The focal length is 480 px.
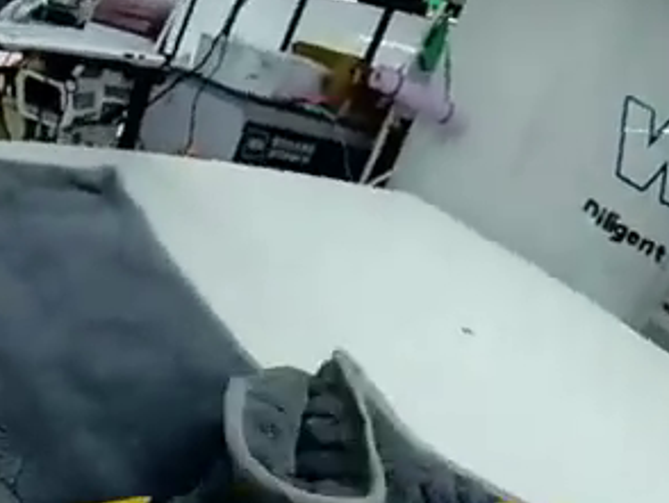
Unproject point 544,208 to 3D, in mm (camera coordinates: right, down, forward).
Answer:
(1127, -241, 2389)

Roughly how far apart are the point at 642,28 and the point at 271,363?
2.743 metres

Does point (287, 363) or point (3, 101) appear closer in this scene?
point (287, 363)

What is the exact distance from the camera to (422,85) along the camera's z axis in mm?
2266

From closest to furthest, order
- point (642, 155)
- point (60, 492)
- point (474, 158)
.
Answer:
point (60, 492) → point (642, 155) → point (474, 158)

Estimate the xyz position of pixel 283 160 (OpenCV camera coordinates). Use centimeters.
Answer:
(-25.7, -46.2, 238.7)

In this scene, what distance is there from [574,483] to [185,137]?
2.419 meters

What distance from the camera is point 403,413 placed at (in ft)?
0.967

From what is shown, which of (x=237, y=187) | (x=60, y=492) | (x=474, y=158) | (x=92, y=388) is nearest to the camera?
(x=60, y=492)

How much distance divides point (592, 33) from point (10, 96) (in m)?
3.287

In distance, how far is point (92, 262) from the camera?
0.923 ft

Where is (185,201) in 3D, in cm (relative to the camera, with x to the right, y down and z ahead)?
(-16.4, -5.6, 51.0)

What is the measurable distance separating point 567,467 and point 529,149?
2.406m

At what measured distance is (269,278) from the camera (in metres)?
0.409

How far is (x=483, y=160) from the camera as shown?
2535 millimetres

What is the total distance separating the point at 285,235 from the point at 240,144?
1744 millimetres

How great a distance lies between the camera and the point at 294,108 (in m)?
2.338

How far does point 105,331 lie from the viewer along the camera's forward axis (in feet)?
0.747

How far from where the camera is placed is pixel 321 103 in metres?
2.665

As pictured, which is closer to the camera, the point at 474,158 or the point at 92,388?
the point at 92,388

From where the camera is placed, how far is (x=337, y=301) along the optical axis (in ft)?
1.365

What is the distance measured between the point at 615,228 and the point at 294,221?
221.1 centimetres

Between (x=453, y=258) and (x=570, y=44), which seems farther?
(x=570, y=44)
